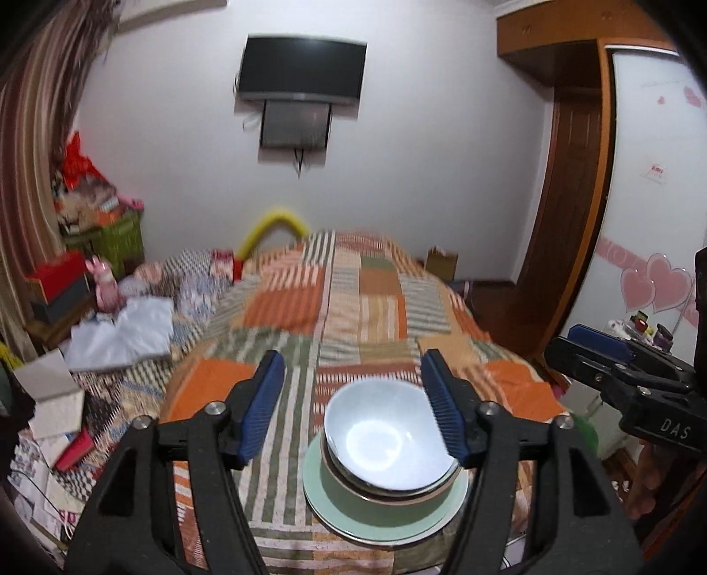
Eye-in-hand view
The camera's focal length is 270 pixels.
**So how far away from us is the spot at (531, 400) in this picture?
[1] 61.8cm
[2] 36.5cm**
[2] 36.5cm

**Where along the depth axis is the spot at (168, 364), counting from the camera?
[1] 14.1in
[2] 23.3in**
[2] 23.3in

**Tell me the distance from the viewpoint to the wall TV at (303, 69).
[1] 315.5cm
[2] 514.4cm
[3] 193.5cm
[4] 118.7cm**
[4] 118.7cm

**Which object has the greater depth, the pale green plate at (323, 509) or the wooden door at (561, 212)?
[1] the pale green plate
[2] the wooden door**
[2] the wooden door

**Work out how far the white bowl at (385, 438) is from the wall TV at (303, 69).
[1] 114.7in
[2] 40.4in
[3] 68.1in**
[3] 68.1in

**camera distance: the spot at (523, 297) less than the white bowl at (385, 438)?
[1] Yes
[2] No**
[2] No

